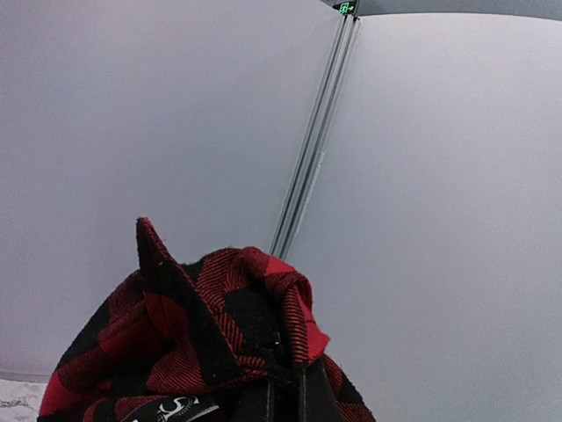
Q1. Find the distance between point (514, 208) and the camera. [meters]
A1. Roughly 0.303 meters.

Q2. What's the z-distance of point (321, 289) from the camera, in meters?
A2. 0.579 meters from the camera.

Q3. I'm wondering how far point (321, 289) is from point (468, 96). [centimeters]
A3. Around 43.7 centimeters.

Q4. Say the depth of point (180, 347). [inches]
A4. Depth: 3.2 inches.

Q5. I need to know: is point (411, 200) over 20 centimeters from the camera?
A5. Yes

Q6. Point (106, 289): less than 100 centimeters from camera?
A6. Yes

